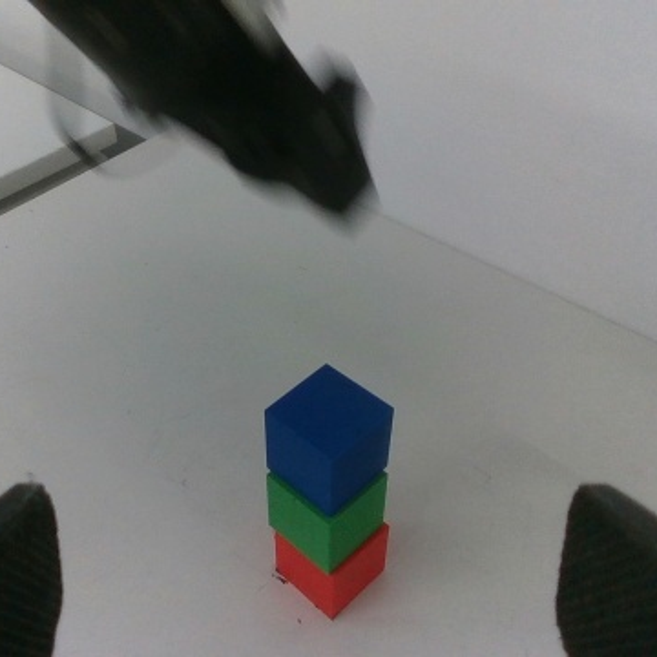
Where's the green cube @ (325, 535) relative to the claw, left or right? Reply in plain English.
For alignment with the green cube @ (325, 535), the direction of travel is right.
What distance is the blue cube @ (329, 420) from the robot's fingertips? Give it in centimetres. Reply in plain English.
Distance from the claw tips to the blue cube @ (329, 420) is estimated at 30.6 cm.
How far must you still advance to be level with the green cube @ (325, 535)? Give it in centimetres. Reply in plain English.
The green cube @ (325, 535) lies ahead of the gripper tips, along the gripper axis, by 28.3 cm.
